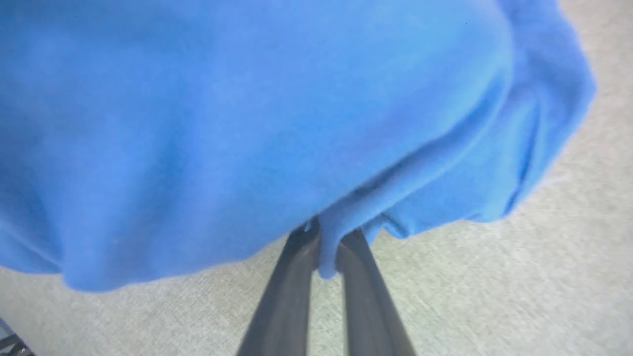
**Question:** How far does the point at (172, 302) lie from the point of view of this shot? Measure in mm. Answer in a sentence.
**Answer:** In camera coordinates, the point at (172, 302) has a depth of 113 millimeters.

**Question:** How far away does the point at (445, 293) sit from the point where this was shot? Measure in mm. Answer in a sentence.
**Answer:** The distance between the lens and the point at (445, 293) is 111 millimeters.

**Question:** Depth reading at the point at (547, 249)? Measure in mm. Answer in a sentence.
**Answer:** The distance from the camera to the point at (547, 249) comes out to 112 millimeters.

